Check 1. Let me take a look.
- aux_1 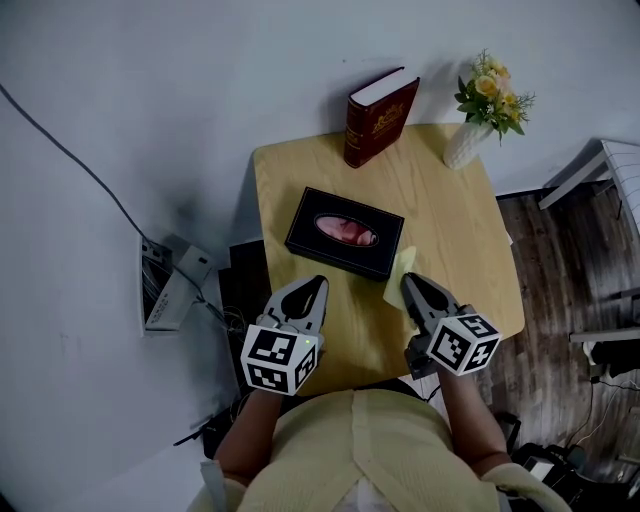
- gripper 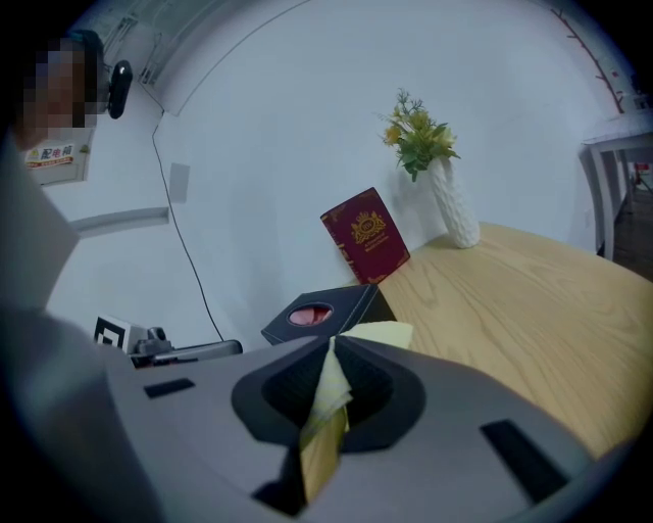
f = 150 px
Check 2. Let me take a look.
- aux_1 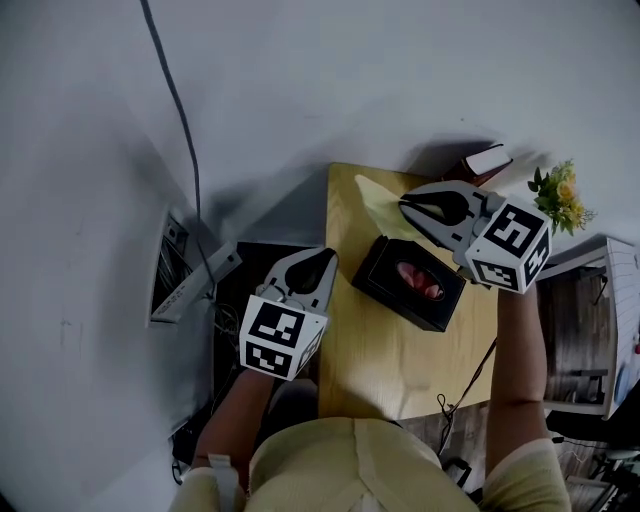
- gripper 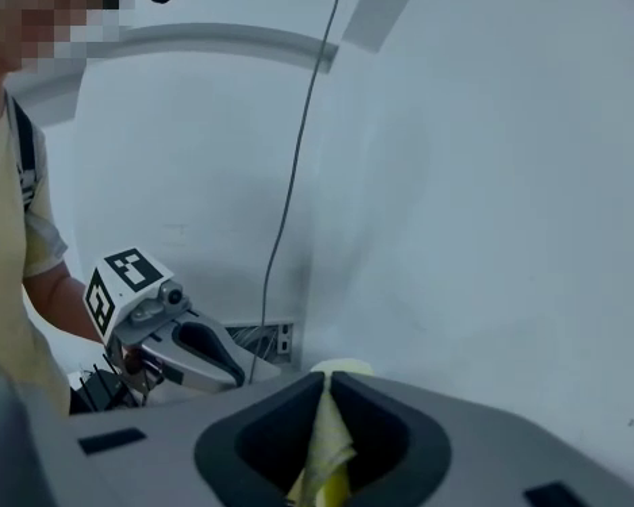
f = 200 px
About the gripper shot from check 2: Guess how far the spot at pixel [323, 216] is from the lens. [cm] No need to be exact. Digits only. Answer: 54
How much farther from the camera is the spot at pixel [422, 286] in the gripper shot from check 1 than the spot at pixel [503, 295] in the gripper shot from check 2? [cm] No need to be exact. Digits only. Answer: 10
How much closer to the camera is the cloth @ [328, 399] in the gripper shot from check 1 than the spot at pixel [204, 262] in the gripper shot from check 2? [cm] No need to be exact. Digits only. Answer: 43
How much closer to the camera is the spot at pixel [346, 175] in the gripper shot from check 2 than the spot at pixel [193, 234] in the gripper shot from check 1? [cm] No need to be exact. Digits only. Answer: 10
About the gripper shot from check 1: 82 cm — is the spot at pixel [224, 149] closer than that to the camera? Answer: yes
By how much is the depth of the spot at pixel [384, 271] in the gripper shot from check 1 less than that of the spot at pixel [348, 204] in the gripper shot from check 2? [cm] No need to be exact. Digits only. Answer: 14
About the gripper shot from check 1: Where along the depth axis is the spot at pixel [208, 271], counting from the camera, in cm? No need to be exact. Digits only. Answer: 62
